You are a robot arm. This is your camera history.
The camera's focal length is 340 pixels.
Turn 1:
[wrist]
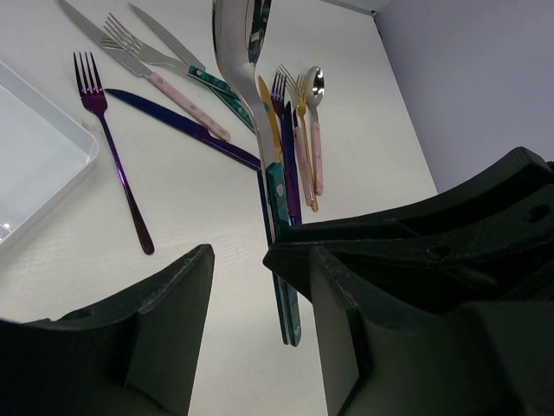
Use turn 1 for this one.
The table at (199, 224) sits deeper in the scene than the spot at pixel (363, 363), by 0.31 m.
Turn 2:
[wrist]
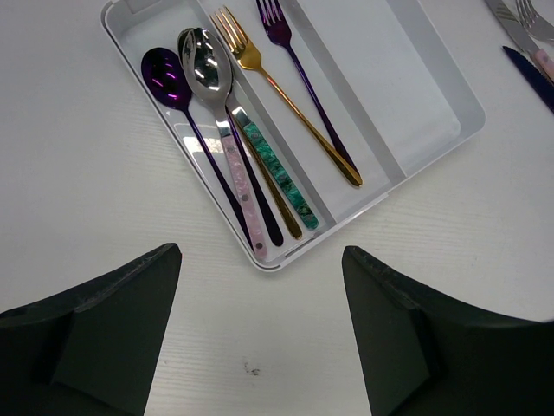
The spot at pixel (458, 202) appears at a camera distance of 0.35 m.
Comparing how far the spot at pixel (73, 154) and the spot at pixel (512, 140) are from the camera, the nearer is the spot at pixel (73, 154).
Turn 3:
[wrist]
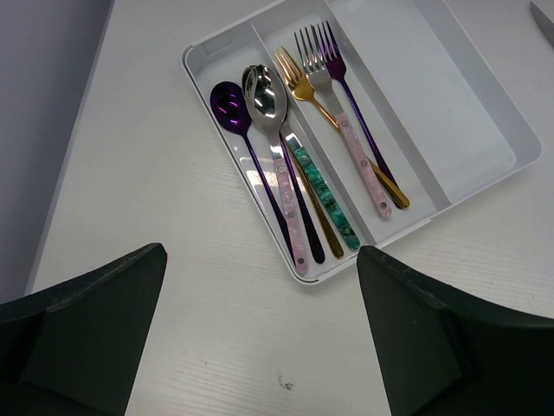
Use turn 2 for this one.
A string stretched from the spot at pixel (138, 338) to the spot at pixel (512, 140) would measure 0.41 m.
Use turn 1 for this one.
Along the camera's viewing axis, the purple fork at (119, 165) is 0.34 m out.
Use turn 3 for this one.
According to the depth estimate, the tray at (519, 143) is 0.33 m from the camera.
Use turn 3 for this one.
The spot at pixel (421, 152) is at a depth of 0.32 m.
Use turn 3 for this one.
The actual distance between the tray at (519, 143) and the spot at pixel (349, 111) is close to 0.17 m.
